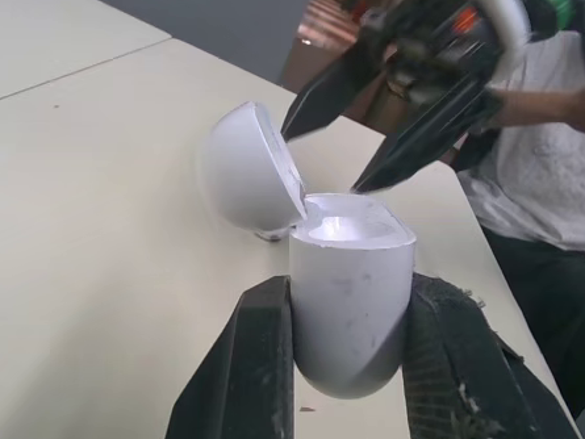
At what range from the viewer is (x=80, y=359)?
0.197 meters

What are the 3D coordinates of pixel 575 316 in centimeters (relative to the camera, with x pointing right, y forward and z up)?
(51.2, 90.7, -17.5)

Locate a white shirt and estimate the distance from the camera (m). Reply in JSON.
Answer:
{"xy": [552, 157], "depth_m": 0.990}

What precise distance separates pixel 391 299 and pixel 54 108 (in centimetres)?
34.3

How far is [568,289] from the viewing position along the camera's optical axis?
92.8 cm

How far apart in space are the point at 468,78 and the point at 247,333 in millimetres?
195

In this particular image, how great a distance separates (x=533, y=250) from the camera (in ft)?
3.313

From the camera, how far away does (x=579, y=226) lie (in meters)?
0.995

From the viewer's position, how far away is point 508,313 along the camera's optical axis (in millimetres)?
382

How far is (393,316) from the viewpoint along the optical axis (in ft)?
0.268

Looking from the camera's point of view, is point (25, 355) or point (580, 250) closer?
point (25, 355)

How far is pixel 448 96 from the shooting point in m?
0.230

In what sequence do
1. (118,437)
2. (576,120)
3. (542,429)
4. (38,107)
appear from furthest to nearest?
(576,120) → (38,107) → (118,437) → (542,429)

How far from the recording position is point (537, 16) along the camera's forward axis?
24.2 centimetres

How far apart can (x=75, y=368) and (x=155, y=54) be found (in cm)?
43.3

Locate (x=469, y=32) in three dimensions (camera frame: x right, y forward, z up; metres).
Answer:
(0.078, 0.228, 0.082)

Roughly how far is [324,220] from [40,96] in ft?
1.120

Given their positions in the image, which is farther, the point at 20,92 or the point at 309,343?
the point at 20,92
